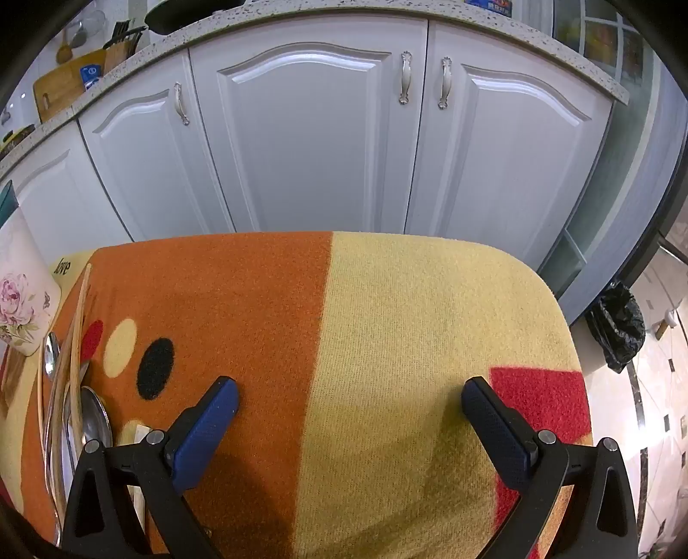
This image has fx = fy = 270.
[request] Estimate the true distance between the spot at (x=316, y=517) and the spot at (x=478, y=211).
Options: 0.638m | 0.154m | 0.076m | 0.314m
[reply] 0.638m
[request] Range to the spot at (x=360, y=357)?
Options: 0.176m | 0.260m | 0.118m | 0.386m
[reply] 0.118m
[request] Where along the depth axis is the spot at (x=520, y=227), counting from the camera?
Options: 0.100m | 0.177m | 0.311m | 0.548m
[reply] 0.548m
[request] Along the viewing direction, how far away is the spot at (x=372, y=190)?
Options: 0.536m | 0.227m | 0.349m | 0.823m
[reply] 0.536m
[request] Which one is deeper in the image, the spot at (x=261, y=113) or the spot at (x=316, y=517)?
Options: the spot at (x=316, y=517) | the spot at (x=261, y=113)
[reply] the spot at (x=261, y=113)
